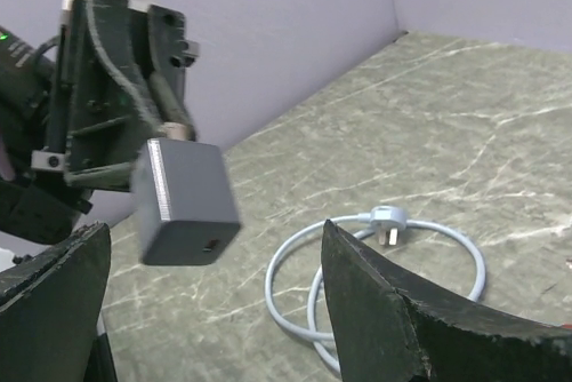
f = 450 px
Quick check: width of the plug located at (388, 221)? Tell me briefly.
Looks like 38mm.
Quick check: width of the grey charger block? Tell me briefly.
Looks like 32mm.
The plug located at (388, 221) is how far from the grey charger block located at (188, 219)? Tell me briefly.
Looks like 373mm.
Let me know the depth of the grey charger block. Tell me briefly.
Somewhere near 134mm.
